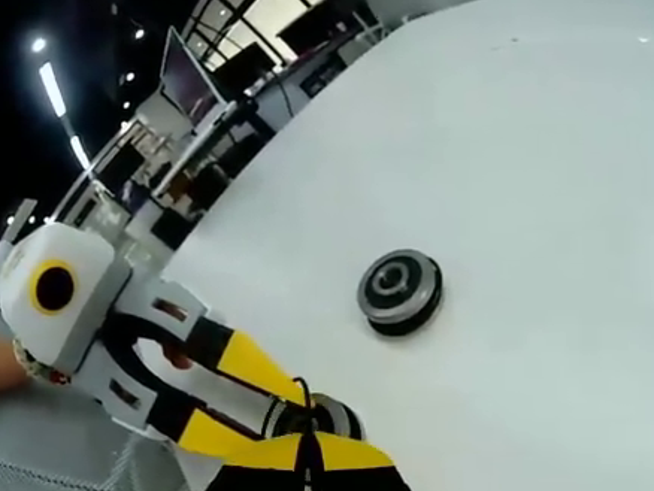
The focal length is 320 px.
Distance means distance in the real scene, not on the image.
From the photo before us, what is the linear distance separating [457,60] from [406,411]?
1.462 feet

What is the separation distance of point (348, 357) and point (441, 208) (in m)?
0.112

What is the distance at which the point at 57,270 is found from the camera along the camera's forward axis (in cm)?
11.2

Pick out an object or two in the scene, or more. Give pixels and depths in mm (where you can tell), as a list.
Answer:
- thin black rubber ring (305, 393)
- wheel (335, 417): 120 mm

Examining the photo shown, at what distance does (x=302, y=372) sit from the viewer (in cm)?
17.5

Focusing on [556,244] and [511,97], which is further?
[511,97]

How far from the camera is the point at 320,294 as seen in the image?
0.215 m

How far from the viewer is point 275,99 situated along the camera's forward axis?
78.35 inches

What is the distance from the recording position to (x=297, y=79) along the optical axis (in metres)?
1.885

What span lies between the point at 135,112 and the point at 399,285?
545.0cm

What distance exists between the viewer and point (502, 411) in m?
0.098

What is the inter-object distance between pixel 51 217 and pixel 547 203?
18.901 ft

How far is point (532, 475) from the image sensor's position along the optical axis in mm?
72

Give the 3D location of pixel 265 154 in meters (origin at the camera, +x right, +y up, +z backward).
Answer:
(-0.120, 0.182, -0.599)

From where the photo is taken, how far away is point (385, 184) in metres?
0.259

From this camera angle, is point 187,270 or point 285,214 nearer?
point 285,214

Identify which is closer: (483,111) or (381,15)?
(483,111)

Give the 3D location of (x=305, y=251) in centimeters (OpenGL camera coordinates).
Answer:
(-1.8, -0.5, -26.4)
